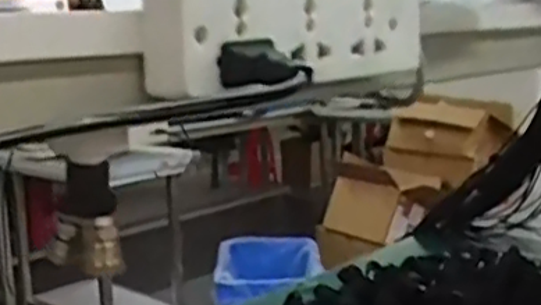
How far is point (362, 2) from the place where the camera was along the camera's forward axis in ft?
1.247

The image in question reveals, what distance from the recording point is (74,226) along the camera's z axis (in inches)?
17.91

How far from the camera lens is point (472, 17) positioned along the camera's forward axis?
1.601 feet

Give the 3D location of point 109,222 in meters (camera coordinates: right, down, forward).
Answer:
(-0.091, 0.039, 0.441)

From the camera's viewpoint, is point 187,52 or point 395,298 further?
point 395,298

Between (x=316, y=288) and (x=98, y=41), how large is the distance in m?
0.897

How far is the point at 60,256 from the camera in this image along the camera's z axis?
467 millimetres

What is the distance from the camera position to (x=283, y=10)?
0.344m

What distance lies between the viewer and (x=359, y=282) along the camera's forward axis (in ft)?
3.575

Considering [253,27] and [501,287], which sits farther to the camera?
[501,287]

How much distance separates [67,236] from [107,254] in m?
0.035

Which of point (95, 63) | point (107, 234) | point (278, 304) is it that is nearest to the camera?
point (95, 63)

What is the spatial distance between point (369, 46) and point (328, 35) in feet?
0.111

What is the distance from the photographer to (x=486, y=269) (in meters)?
1.028

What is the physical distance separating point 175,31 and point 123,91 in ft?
0.140

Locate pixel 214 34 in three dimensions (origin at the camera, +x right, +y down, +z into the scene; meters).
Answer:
(-0.022, -0.047, 0.315)

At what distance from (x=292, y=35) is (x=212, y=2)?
0.051 meters

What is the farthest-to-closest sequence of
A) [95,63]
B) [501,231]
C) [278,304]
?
[501,231] → [278,304] → [95,63]

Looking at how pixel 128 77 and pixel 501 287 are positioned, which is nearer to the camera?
pixel 128 77

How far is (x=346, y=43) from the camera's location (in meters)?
0.373

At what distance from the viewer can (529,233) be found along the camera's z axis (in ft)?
6.346

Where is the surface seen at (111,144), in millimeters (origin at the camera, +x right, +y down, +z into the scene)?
(-89, -5, 441)

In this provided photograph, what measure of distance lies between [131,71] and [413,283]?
2.438ft
